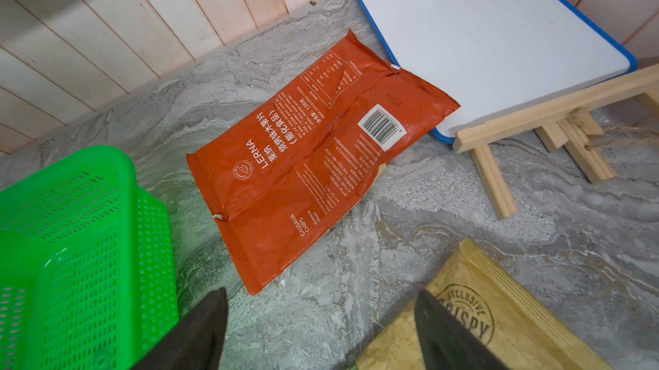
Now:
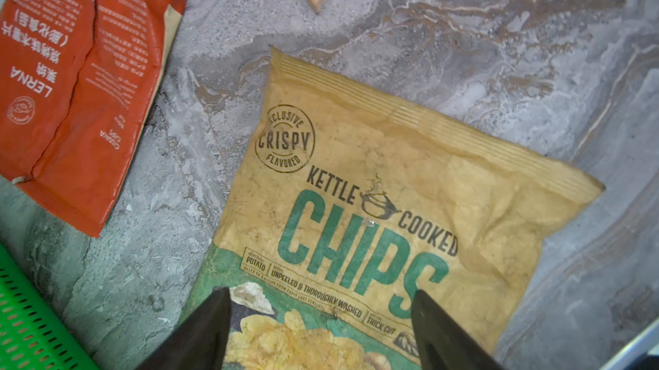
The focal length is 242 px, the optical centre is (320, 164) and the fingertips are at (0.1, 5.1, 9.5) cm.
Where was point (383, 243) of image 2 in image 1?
out of view
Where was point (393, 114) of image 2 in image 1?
[570, 350]
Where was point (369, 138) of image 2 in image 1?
[548, 364]
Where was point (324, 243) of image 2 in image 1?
out of view
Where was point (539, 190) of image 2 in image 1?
out of view
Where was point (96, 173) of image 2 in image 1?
[275, 243]
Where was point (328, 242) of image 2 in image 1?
out of view
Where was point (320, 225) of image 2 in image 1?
out of view
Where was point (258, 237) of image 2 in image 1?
out of view
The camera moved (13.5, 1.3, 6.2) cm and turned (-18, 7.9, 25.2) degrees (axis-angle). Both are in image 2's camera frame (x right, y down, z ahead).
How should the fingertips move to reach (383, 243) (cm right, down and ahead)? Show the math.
Match in image 1: out of view, so can't triangulate
Depth by eye ≈ 16.8 cm
Right of the camera ≈ 4.4 cm
Down from the camera ≈ 5.1 cm
From the fingertips = (right, down, depth) − fingertips = (4.4, 5.1, 16.8) − (0.1, 5.1, 9.5) = (4.3, 0.0, 7.3) cm
If I closed now, would that point be between the fingertips? no
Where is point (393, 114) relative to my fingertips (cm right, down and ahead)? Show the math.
Match in image 1: (570, 350)
Lens distortion: small
Without the rotation = (570, 350) rotated by (18, -7.9, -25.2) degrees = (518, 152)
Parallax in x = 518 − 393 = 125 px
Pixels from centre = 518 − 320 = 198 px
Depth = (focal length × move right − pixels from centre × move ahead) ÷ parallax = (242 × 13.5 − 198 × 6.2) ÷ 125 = (3267 − 1227.6) ÷ 125 = 2039.4 ÷ 125 = 16.3 cm
Right of the camera ≈ 4.9 cm
Down from the camera ≈ -3.1 cm
From the fingertips = (right, down, depth) − fingertips = (4.9, -3.1, 16.3) − (0.1, 5.1, 9.5) = (4.8, -8.2, 6.8) cm
If I closed now, would that point be between the fingertips? no
